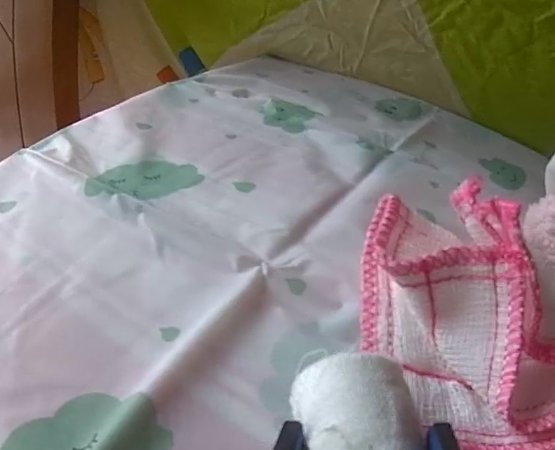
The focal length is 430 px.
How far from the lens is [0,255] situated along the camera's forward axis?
182 millimetres

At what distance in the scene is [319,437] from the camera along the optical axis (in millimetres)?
98

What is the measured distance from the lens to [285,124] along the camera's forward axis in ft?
1.060

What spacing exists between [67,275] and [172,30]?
0.469m

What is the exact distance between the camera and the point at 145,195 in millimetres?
227

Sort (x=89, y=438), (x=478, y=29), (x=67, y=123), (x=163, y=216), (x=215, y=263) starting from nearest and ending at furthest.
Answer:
(x=89, y=438) → (x=215, y=263) → (x=163, y=216) → (x=478, y=29) → (x=67, y=123)

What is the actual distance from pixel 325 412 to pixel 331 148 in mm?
222

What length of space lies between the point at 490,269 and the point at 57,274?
7.02 inches

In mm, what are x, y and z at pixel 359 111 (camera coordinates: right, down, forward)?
(69, -105, 376)

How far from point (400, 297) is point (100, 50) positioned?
64.1 cm

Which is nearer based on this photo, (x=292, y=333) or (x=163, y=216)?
(x=292, y=333)

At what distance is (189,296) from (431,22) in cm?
33.5

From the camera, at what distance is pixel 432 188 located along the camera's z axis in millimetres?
273

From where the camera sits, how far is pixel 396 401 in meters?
0.102

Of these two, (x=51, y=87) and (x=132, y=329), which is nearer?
(x=132, y=329)

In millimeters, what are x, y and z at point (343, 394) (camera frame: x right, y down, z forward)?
(16, 44, 103)

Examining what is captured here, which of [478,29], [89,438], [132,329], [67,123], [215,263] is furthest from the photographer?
[67,123]

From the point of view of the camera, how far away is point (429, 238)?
17.1cm

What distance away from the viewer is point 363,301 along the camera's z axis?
0.546ft

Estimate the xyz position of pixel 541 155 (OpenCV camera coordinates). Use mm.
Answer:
(257, -83, 372)

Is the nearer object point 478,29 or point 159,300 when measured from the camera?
point 159,300

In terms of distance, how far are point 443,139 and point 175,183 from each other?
9.45 inches

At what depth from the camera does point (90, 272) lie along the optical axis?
178mm
